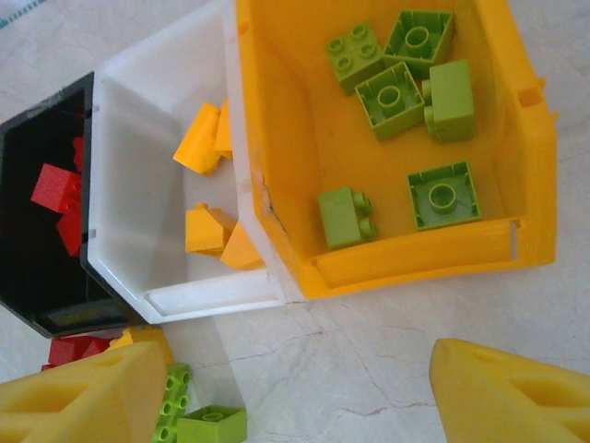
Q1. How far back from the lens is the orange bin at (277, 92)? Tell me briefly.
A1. The orange bin at (277, 92) sits 0.206 meters from the camera.

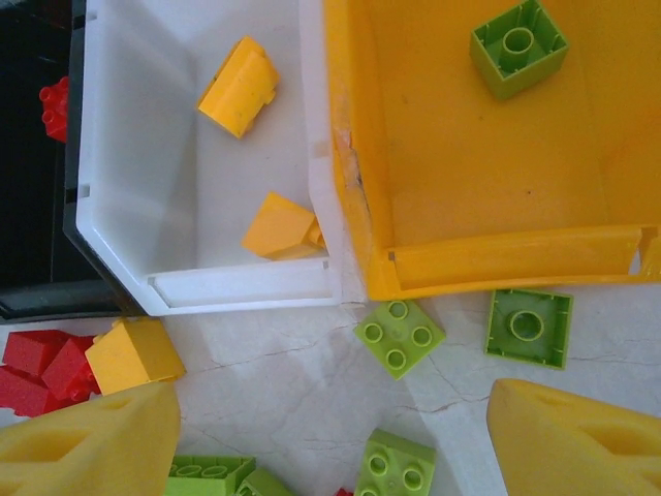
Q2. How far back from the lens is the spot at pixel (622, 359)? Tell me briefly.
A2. The spot at pixel (622, 359) sits 0.179 meters from the camera.

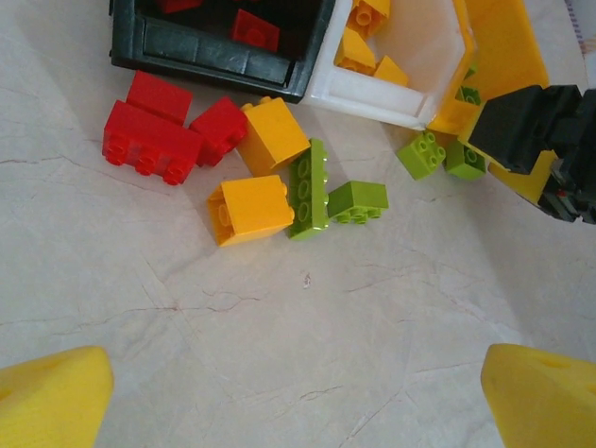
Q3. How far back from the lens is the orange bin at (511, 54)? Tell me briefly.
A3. The orange bin at (511, 54) sits 0.364 meters from the camera.

